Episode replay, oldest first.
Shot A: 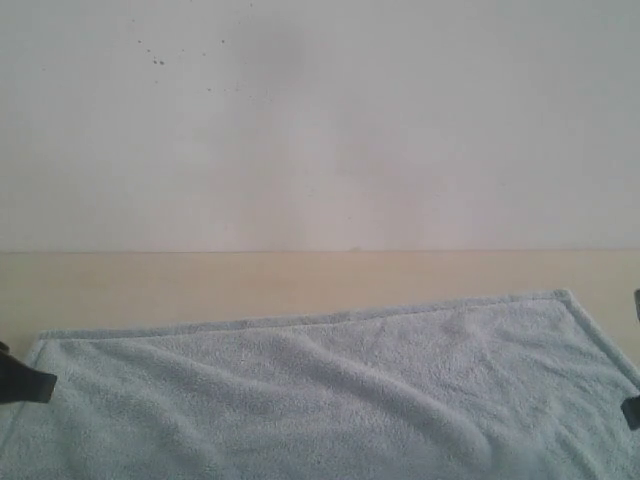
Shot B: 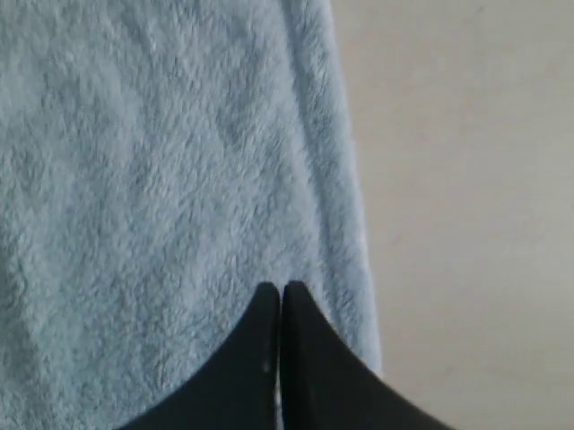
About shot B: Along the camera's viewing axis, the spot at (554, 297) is 21 cm out.
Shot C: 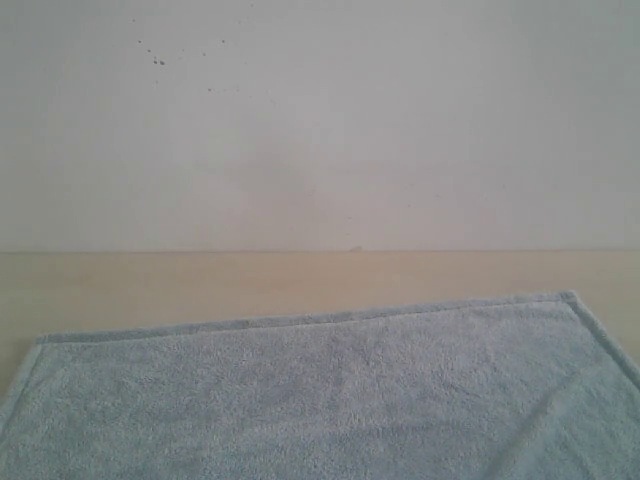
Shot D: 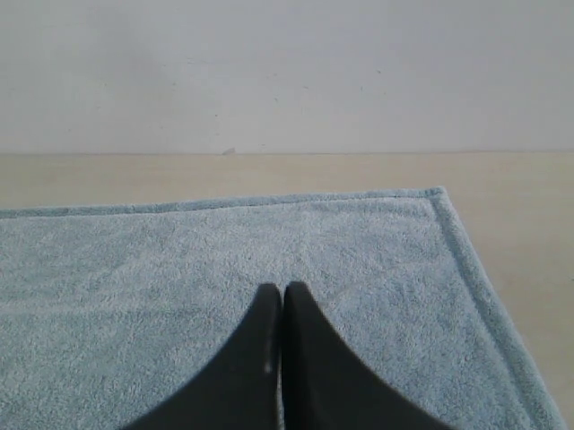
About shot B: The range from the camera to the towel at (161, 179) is 18 cm.
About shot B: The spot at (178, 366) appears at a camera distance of 18 cm.
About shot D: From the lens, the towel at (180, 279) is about 44 cm away.
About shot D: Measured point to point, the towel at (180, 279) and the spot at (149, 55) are 36 cm apart.
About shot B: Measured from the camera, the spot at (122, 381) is 17 cm away.
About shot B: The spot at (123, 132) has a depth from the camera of 17 cm.
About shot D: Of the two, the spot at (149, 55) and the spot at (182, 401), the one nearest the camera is the spot at (182, 401).
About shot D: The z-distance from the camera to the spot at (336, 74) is 62 cm.
